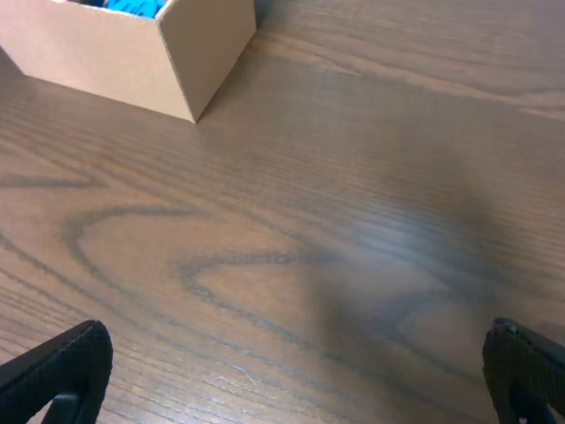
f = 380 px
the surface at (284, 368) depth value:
0.235m
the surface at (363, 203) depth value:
0.286m
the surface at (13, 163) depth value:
0.323m
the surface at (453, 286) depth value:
0.251m
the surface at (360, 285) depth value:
0.256m
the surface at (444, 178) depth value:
0.292m
